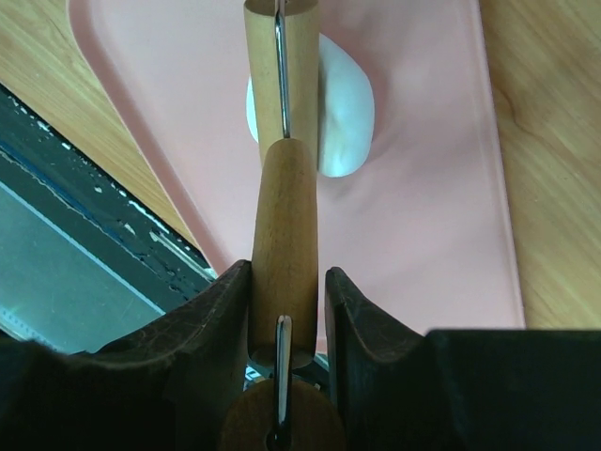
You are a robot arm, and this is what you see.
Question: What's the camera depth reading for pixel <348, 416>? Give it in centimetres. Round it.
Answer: 9

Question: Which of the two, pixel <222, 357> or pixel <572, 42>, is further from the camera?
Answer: pixel <572, 42>

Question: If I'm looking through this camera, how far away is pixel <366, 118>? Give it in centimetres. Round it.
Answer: 19

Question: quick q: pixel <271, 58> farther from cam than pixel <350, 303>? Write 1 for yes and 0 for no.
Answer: 1

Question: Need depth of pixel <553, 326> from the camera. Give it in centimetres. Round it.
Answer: 25

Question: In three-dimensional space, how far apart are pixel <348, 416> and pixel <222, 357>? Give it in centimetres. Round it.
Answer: 4

